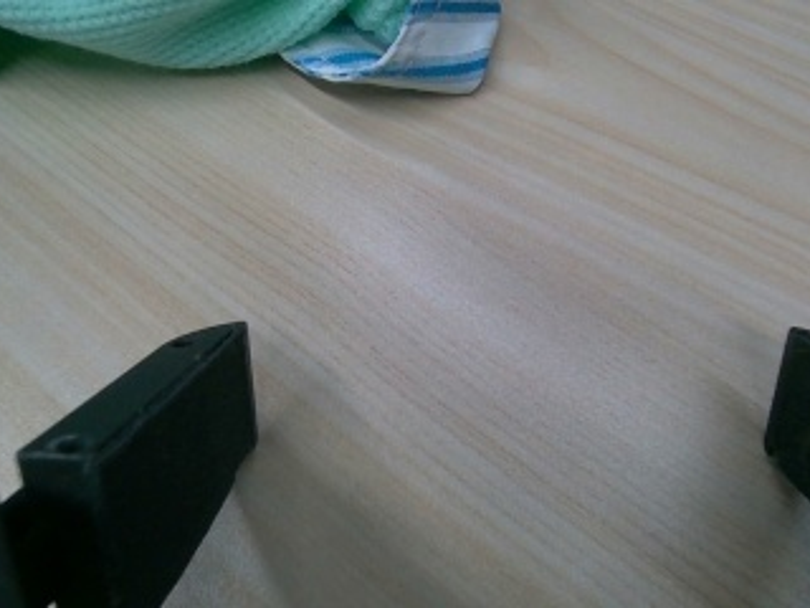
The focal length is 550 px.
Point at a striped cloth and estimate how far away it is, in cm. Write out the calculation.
Position in the image: (434, 59)
Edges: (294, 46), (489, 46)
Apparent size = 489 - 294 = 195 px
Physical size ~ 4.9 cm
Distance from the camera = focal length * physical size / apparent size = 550 * 4.9 / 195 = 13.8 cm
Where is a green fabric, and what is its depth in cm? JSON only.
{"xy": [158, 31], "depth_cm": 12.9}
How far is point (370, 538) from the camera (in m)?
0.091
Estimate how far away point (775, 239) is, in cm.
11.7
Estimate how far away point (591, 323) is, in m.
0.108
